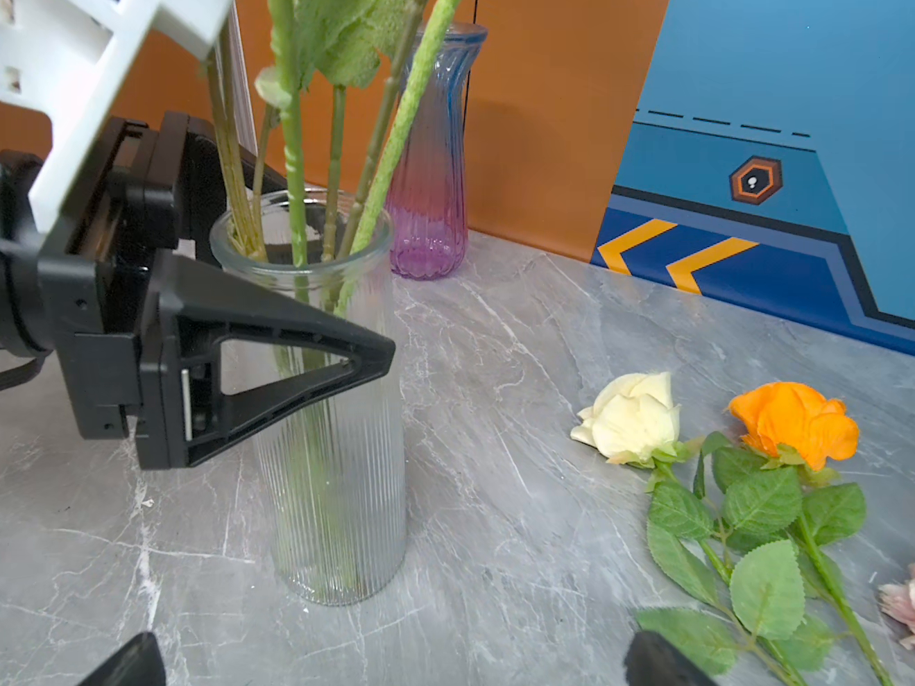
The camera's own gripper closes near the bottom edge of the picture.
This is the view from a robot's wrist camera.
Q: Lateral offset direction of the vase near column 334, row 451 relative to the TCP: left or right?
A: left
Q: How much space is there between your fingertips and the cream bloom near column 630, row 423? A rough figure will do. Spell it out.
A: twenty-nine centimetres
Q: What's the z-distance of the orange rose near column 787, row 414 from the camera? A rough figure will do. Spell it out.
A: thirty-three centimetres
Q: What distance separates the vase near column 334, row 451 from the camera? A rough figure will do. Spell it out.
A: twenty-one centimetres
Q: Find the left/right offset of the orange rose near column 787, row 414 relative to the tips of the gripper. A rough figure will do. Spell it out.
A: right twenty-nine centimetres
